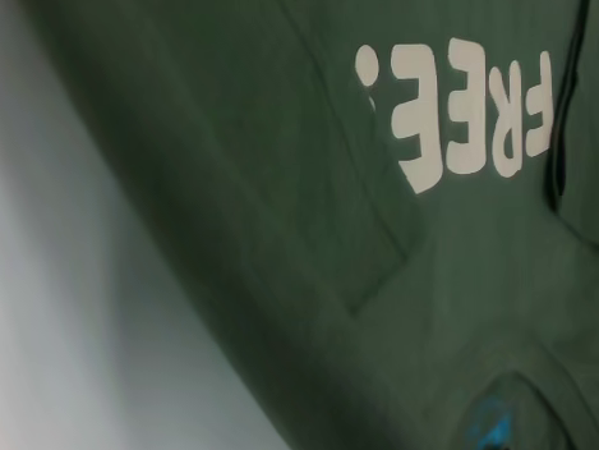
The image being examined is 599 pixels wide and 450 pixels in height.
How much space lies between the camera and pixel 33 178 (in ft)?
0.57

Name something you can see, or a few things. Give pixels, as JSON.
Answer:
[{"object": "blue neck label", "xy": [485, 423]}]

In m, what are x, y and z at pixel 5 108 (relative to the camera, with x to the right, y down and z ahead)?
(-0.063, -0.025, 0.168)

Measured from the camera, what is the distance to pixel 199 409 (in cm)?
21.6

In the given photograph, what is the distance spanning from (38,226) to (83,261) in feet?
0.05

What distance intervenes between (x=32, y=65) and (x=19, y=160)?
0.070 ft

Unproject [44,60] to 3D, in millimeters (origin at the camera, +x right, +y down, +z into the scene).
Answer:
(-57, -37, 176)

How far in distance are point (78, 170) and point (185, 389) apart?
6.8 cm

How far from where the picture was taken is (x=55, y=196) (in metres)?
0.18

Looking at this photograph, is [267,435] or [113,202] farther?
[267,435]

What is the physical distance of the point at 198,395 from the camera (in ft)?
0.71

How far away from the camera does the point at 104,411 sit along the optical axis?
0.624 feet

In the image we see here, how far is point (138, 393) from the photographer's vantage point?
19.9cm

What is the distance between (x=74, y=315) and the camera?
18.3 centimetres

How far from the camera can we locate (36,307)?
17.5 centimetres

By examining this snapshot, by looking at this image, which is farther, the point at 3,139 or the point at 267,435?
the point at 267,435
